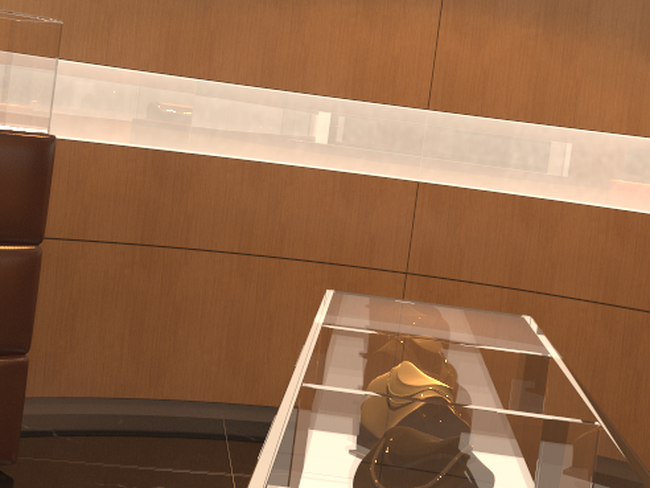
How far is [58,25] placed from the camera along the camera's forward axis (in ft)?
16.8

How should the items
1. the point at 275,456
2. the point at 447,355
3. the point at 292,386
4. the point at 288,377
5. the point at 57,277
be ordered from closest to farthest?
1. the point at 275,456
2. the point at 292,386
3. the point at 447,355
4. the point at 57,277
5. the point at 288,377

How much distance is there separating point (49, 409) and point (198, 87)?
73.5 inches

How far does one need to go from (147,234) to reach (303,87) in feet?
3.81

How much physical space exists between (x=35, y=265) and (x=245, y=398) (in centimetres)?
179

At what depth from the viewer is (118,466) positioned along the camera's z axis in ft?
18.3

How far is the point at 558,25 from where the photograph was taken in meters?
6.30

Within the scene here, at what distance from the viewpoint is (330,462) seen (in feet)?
5.56

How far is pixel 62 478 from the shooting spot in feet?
17.5

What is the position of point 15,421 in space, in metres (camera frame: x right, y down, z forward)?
(-1.35, 0.77, 5.27)

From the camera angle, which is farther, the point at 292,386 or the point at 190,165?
the point at 190,165

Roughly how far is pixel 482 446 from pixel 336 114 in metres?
4.71

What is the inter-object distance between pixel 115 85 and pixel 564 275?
2616 millimetres

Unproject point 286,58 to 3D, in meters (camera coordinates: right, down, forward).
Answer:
(-0.21, -1.02, 6.40)

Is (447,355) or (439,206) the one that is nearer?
(447,355)

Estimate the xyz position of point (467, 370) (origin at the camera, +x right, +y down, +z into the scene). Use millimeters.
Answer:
(299, 266, 2478)

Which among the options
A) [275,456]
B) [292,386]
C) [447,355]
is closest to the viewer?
[275,456]

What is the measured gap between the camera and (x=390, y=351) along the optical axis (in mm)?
2594

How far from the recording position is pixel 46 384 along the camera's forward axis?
622 cm

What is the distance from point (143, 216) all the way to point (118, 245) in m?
0.20

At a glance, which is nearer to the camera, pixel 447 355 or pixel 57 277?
pixel 447 355

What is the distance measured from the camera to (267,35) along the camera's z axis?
251 inches

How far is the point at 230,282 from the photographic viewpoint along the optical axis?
21.3 ft
